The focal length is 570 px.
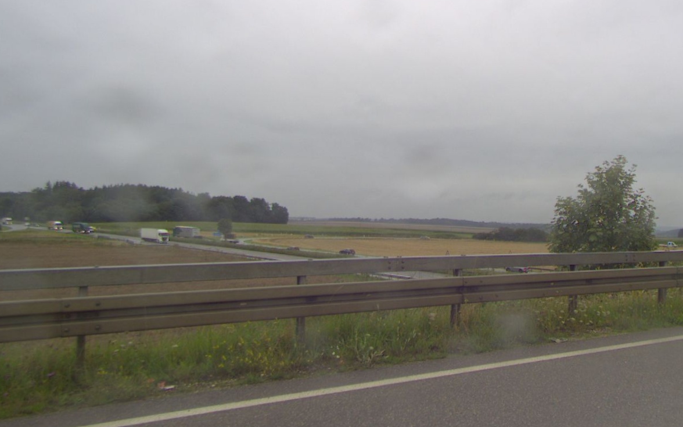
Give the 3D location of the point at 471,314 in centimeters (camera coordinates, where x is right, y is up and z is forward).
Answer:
(165, -121, 702)

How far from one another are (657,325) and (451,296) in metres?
3.03

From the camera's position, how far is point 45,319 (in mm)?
50923

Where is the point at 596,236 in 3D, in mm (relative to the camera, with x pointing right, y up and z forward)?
(6683, -583, 14309)

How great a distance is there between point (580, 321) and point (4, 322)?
52.8m

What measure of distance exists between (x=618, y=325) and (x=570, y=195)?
9.11 metres

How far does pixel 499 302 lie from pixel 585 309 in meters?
1.52

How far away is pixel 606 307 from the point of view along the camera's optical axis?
8.06 m

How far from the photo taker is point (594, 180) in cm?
1582

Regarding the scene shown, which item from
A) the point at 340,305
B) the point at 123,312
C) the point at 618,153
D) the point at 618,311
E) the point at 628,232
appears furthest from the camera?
the point at 123,312

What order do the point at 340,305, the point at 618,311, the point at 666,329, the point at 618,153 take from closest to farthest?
the point at 340,305 → the point at 666,329 → the point at 618,311 → the point at 618,153

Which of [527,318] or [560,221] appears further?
[560,221]

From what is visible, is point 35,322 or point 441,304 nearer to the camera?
point 441,304

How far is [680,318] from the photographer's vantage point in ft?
24.7

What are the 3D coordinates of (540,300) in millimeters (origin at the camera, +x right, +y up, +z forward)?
(2790, -1174, 7724)

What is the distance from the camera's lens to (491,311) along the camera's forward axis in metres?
7.17

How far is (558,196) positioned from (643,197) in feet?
7.87

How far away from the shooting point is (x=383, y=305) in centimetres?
611

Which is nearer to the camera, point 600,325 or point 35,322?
point 600,325

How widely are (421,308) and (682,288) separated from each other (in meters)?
5.33

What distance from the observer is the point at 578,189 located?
52.2 feet

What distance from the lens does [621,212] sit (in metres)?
14.6

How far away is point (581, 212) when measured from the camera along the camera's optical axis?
1506cm
